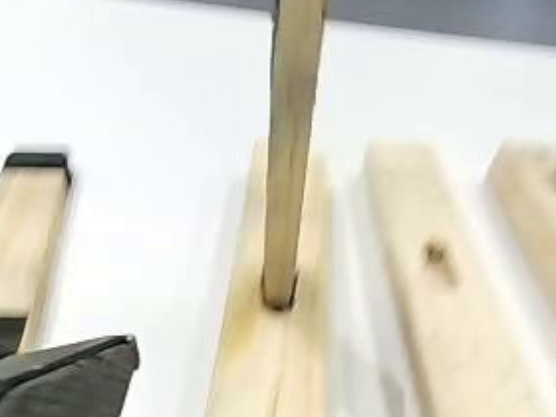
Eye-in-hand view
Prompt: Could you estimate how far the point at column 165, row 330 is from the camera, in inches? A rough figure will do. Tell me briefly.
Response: The point at column 165, row 330 sits 9 inches from the camera.

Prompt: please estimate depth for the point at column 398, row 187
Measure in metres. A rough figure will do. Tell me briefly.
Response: Looking through the camera, the point at column 398, row 187 is about 0.28 metres away.

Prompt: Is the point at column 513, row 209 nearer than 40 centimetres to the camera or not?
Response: Yes

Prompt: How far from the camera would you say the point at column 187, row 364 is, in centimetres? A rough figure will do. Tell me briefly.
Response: Looking through the camera, the point at column 187, row 364 is about 21 centimetres away.

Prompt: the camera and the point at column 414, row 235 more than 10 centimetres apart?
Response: Yes

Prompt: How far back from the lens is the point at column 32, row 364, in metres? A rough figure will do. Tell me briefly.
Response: The camera sees the point at column 32, row 364 at a depth of 0.08 metres.

